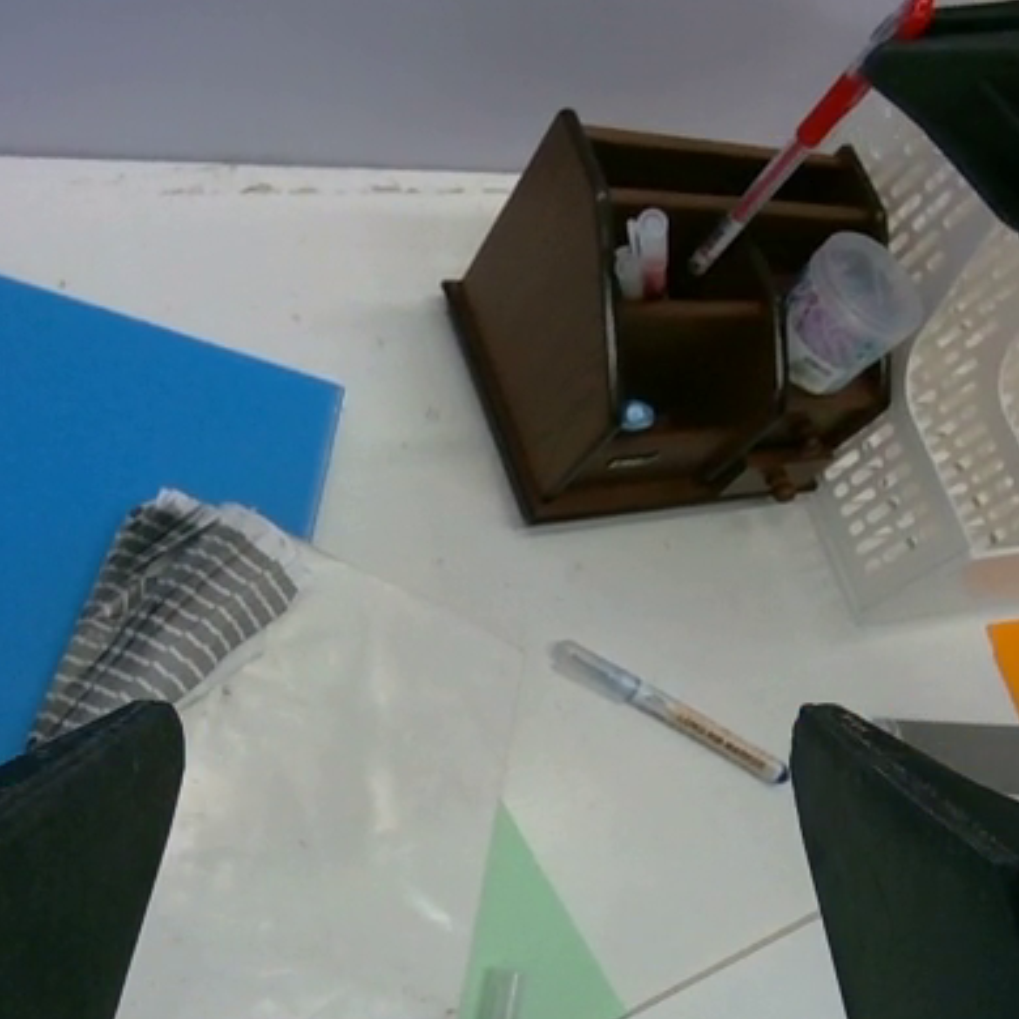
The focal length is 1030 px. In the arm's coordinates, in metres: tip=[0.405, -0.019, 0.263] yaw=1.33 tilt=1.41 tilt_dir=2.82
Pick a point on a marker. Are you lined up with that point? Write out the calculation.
Marker: at (573, 657)
Spot straight below the gripper: (213, 977)
Offset right in the image ≈ 0.148 m
Offset up in the image ≈ 0.157 m
Image right, in the arm's axes = (cos(yaw), sin(yaw)) = (cos(1.33), sin(1.33)) = (0.238, 0.971)
Image up, in the arm's axes = (-sin(yaw), cos(yaw)) = (-0.971, 0.238)
Move = offset right × image right + offset up × image up = 0.148 × (0.238, 0.971) + 0.157 × (-0.971, 0.238) = (-0.117, 0.181) m
New position = tip + move = (0.405, -0.019) + (-0.117, 0.181) = (0.288, 0.162) m
Length of the move = √((-0.117)² + 0.181²) = 0.216 m
Lined up (within 0.02 m)? 0.216 ≥ 0.02, so no
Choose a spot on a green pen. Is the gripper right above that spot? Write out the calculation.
Green pen: at (502, 988)
Spot straight below the gripper: (213, 977)
Offset right in the image ≈ 0.115 m
Offset up in the image ≈ 0.006 m
Image right, in the arm's axes = (cos(yaw), sin(yaw)) = (cos(1.33), sin(1.33)) = (0.238, 0.971)
Image up, in the arm's axes = (-sin(yaw), cos(yaw)) = (-0.971, 0.238)
Move = offset right × image right + offset up × image up = 0.115 × (0.238, 0.971) + 0.006 × (-0.971, 0.238) = (0.022, 0.113) m
New position = tip + move = (0.405, -0.019) + (0.022, 0.113) = (0.427, 0.094) m
Length of the move = √(0.022² + 0.113²) = 0.115 m
Lined up (within 0.02 m)? 0.115 ≥ 0.02, so no
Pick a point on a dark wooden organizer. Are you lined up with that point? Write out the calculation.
Dark wooden organizer: at (560, 351)
Spot straight below the gripper: (213, 977)
Offset right in the image ≈ 0.107 m
Offset up in the image ≈ 0.267 m
Image right, in the arm's axes = (cos(yaw), sin(yaw)) = (cos(1.33), sin(1.33)) = (0.238, 0.971)
Image up, in the arm's axes = (-sin(yaw), cos(yaw)) = (-0.971, 0.238)
Move = offset right × image right + offset up × image up = 0.107 × (0.238, 0.971) + 0.267 × (-0.971, 0.238) = (-0.234, 0.167) m
New position = tip + move = (0.405, -0.019) + (-0.234, 0.167) = (0.171, 0.148) m
Length of the move = √((-0.234)² + 0.167²) = 0.287 m
Lined up (within 0.02 m)? 0.287 ≥ 0.02, so no
